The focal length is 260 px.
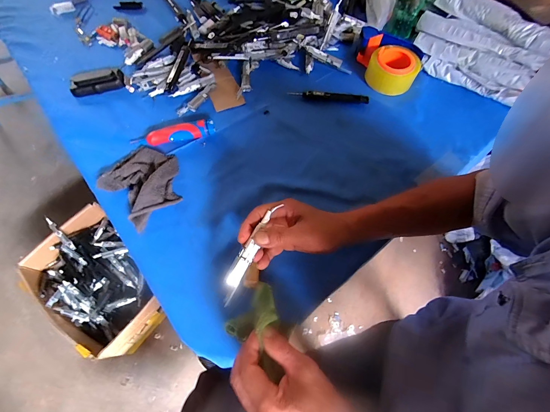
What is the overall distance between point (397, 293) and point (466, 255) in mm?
318

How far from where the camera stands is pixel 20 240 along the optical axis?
108.1 centimetres

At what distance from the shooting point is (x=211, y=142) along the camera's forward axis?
20.32 inches

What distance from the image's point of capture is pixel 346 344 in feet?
1.462

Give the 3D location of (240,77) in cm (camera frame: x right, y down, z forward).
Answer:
(-7.9, -29.4, 60.0)

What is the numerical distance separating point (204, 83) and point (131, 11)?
370 mm

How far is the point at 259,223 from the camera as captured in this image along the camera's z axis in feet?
1.118

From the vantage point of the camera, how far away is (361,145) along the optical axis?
509mm

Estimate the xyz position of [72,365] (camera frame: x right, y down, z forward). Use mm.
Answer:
(-684, 542, 888)

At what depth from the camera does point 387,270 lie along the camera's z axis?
3.282ft

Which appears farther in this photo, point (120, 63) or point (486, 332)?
point (120, 63)

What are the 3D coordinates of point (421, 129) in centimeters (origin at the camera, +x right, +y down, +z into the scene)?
(29.9, -15.6, 53.7)

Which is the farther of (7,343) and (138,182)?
(7,343)

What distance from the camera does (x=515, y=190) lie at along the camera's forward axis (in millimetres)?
322

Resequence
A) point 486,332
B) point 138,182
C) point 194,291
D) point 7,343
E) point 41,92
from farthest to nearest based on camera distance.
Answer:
1. point 7,343
2. point 41,92
3. point 138,182
4. point 194,291
5. point 486,332

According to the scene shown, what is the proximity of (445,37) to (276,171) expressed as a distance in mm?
476

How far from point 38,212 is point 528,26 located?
1647 mm

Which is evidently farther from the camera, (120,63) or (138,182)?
(120,63)

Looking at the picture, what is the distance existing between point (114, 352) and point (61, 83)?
728 mm

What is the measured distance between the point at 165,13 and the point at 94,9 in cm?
18.9

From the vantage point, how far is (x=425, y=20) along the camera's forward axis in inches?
22.34

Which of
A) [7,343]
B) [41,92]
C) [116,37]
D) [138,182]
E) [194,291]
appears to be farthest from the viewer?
[7,343]

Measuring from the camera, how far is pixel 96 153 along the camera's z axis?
0.506 meters
